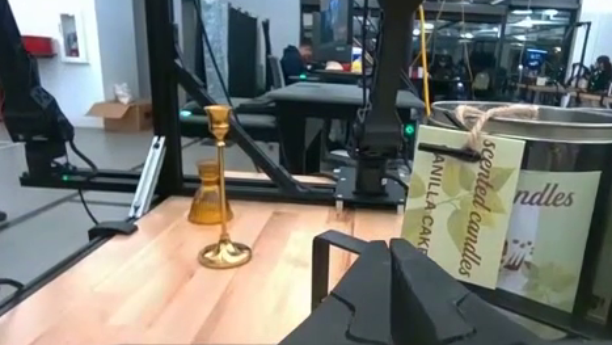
How far off is the spot at 87,130 from whoever took this picture? Answer: Approximately 16.1 ft
How far off is the spot at 92,291 from whoever took this picture? Answer: Approximately 1.6 ft
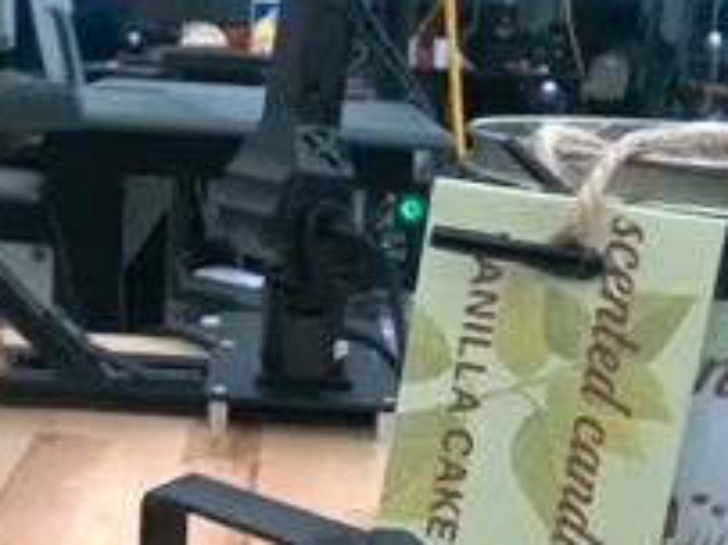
How far off is the spot at 564,478 from whoever took this picture? Answer: Approximately 0.5 ft
How far off is the spot at 306,224 from whoever took this picture? Answer: Approximately 2.4 ft
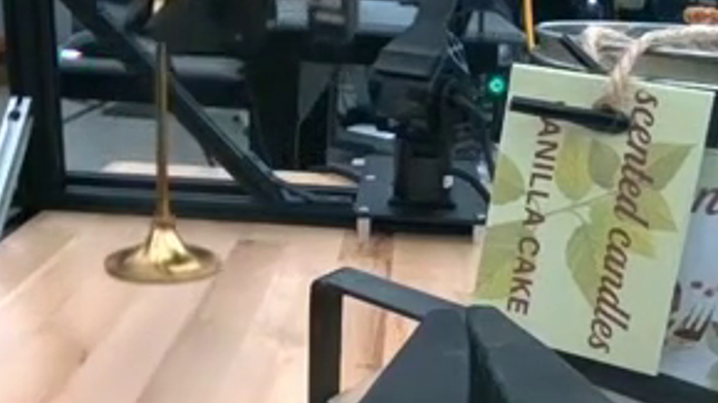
How far off is the spot at 434,288 from whoever took this picture? Answer: Approximately 2.1 ft
How far off is the spot at 677,206 from whoever took this picture? Answer: Approximately 0.4 ft
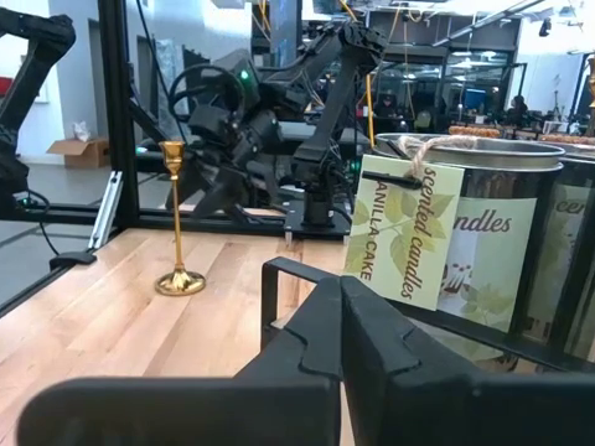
How far off is the spot at 196,130 from whoever took this picture? Answer: Approximately 1.7 ft
How far off is the spot at 469,73 from whoever took this picture? Answer: Approximately 15.5 ft
